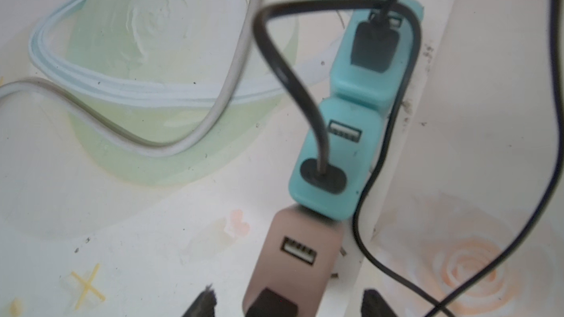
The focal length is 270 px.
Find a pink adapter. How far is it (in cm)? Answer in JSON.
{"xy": [298, 250], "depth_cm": 9.6}
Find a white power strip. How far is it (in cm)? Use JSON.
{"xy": [439, 23], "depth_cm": 15.4}
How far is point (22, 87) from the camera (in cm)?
22.7
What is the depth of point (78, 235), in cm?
19.6
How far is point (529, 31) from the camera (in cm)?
15.7
